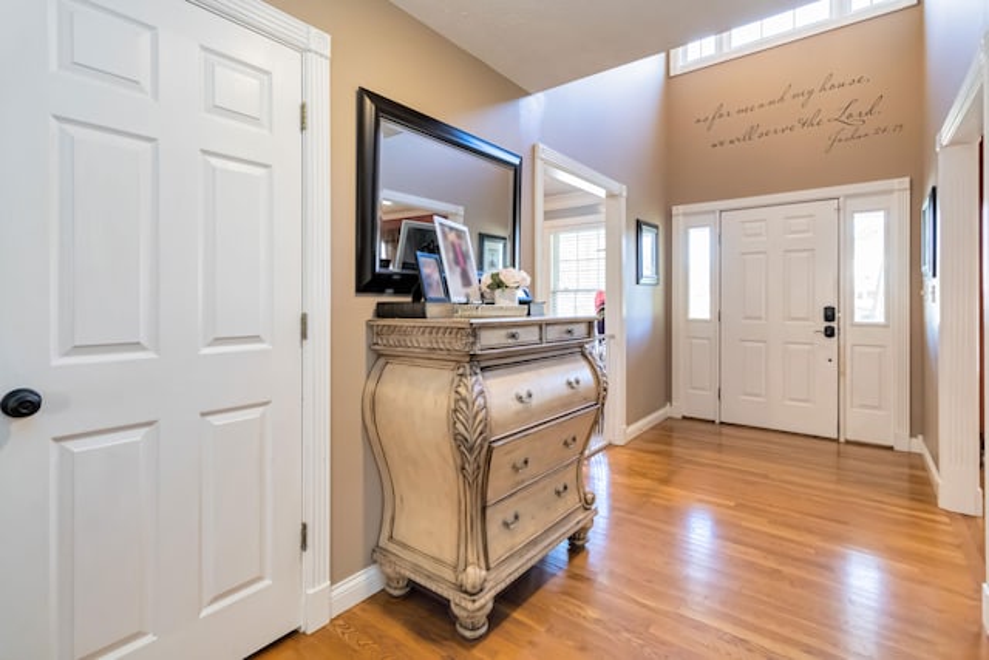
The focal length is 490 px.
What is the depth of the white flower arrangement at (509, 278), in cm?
212.3
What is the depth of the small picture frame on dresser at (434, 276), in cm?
202.5
